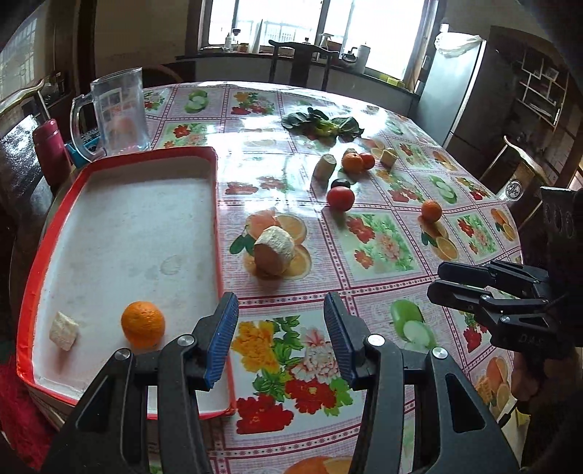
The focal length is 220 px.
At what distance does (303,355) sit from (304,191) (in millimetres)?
201

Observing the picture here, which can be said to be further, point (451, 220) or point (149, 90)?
point (149, 90)

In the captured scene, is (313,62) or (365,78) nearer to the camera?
(313,62)

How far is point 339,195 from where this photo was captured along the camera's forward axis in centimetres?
25.6

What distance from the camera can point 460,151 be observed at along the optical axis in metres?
1.101

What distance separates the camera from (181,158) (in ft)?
0.899

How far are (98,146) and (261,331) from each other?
348 mm

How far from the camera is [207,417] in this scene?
0.093 meters

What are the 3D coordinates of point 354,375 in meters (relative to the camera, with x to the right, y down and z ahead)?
(0.026, 0.047, 0.065)

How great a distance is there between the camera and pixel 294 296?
18.9 cm

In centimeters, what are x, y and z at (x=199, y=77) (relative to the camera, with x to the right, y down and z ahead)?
(-57.3, -114.9, 121.9)

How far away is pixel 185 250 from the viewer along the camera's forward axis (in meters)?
0.201

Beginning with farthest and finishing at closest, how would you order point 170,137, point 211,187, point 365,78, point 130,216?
point 365,78
point 170,137
point 211,187
point 130,216

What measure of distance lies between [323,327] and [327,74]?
1586 mm

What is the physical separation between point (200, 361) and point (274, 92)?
21.91 inches

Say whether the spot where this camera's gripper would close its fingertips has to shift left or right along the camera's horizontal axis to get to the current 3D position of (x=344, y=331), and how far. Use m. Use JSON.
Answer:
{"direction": "right", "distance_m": 0.027}

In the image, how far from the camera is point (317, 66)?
1.185 metres

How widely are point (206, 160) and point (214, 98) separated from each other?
23.9cm

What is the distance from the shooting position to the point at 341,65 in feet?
4.093

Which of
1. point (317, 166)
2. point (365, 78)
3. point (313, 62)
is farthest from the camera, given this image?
point (365, 78)

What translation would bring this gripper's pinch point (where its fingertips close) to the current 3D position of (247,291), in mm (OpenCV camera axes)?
(-27, 10, 56)

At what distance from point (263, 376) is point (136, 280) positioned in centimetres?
13.6

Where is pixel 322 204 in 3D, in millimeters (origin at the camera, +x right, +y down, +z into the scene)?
(54, -44, 278)

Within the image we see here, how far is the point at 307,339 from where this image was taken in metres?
0.165

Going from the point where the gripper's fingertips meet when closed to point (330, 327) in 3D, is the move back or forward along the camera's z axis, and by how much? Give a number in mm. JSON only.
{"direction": "back", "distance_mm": 28}

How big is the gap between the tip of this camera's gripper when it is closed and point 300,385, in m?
0.076

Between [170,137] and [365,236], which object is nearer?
[365,236]
